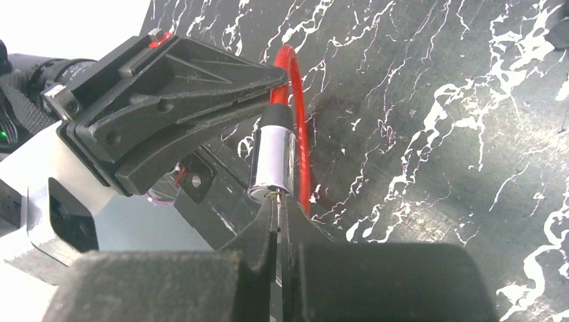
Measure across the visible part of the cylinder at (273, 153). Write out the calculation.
True span ≈ 2.3 cm
Opposite edges: (253, 153), (294, 154)
Apparent span = √((294 − 253)² + (154 − 153)²) = 41 px
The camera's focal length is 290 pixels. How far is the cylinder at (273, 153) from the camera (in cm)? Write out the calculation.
Depth = focal length × true span ÷ apparent span = 290 × 2.3 ÷ 41 = 16.3 cm
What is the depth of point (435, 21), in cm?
29.8
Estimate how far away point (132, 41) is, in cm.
18.6
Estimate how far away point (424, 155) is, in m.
0.303
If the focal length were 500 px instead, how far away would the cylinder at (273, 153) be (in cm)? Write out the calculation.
Depth = focal length × true span ÷ apparent span = 500 × 2.3 ÷ 41 = 28.0 cm
